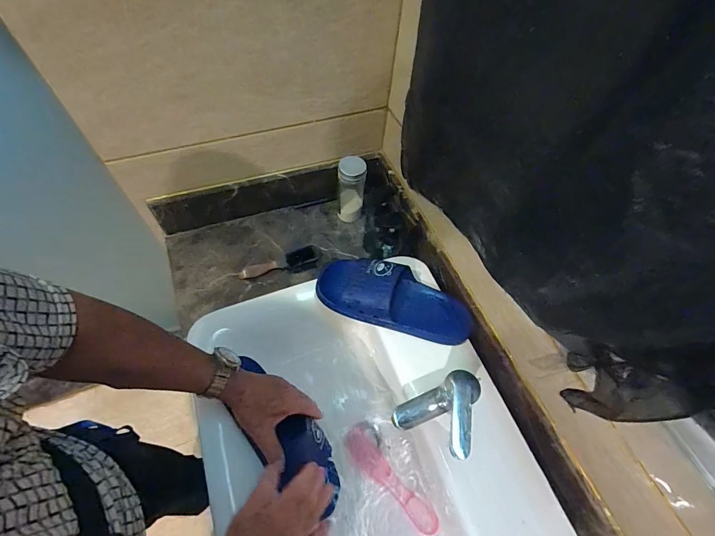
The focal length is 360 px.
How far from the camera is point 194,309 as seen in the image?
0.711 meters

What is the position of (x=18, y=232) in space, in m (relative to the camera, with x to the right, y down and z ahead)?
(-0.590, -0.062, 0.631)

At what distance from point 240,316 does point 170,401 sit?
83.9cm

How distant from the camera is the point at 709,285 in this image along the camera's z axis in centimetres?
25.3

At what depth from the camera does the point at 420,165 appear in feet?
1.928

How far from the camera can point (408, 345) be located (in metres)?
0.638

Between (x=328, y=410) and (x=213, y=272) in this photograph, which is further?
(x=213, y=272)

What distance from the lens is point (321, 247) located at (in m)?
0.800

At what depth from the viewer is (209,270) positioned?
753 millimetres

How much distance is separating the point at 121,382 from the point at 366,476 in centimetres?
38.2

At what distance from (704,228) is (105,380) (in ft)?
1.789

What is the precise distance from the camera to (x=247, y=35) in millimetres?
553

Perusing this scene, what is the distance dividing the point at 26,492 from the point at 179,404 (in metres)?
1.110

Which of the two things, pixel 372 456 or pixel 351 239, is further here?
pixel 351 239

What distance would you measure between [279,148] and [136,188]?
27.7 cm

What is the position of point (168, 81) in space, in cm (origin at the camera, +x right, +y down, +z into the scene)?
(-28.4, -28.1, 54.5)

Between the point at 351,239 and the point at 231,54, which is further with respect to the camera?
the point at 351,239

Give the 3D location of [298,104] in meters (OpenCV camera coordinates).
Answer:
(-0.106, -0.296, 0.657)

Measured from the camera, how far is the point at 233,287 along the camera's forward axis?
743 mm

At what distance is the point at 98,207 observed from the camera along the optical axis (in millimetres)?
659

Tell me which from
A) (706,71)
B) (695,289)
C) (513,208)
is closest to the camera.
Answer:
(706,71)

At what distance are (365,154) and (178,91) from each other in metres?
0.390

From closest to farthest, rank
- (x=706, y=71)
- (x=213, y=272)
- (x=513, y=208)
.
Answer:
1. (x=706, y=71)
2. (x=513, y=208)
3. (x=213, y=272)
